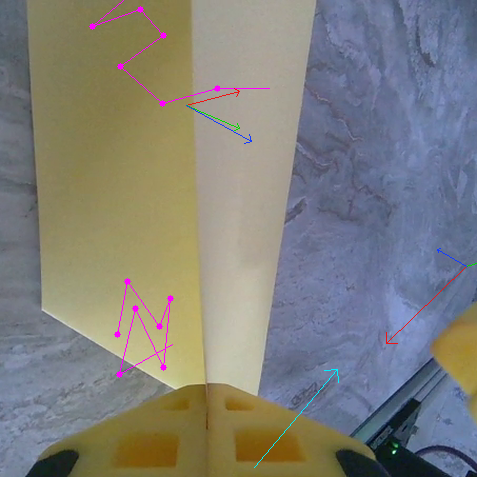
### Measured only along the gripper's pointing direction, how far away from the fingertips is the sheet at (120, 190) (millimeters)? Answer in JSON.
{"value_mm": 13}

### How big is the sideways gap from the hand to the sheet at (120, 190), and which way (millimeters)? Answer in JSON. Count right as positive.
{"right_mm": -18}

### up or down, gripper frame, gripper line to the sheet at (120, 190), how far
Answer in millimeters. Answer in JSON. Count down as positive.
{"down_mm": -47}

